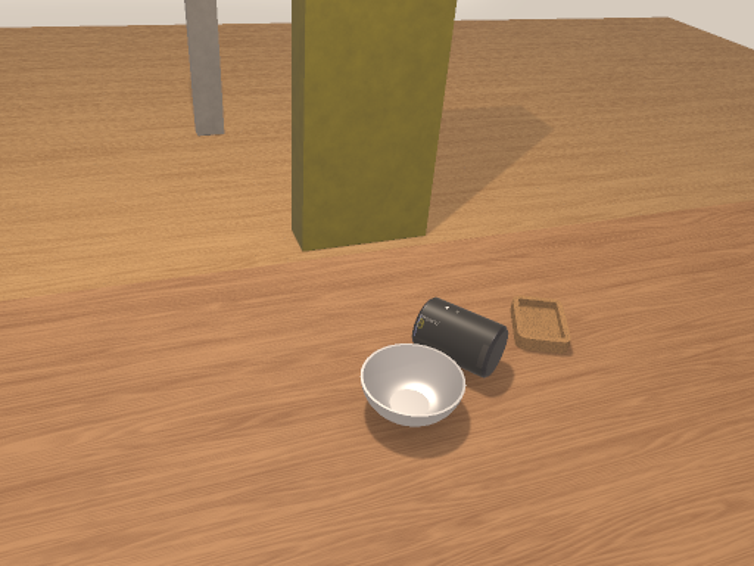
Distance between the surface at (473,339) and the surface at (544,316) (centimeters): 19.4
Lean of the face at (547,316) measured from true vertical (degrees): 89
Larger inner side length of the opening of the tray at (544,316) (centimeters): 8.6
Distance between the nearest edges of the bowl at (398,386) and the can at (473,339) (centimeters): 1.8
